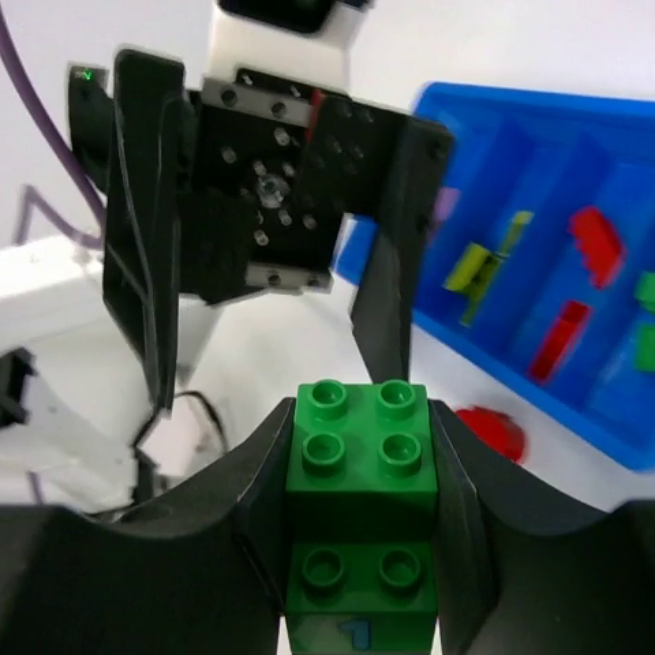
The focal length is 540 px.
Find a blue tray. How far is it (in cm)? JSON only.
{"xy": [598, 389], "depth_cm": 38.1}
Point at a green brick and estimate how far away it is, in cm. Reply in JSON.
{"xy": [360, 471], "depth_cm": 11.1}
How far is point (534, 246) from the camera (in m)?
0.411
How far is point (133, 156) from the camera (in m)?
0.184
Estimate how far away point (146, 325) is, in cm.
18.8
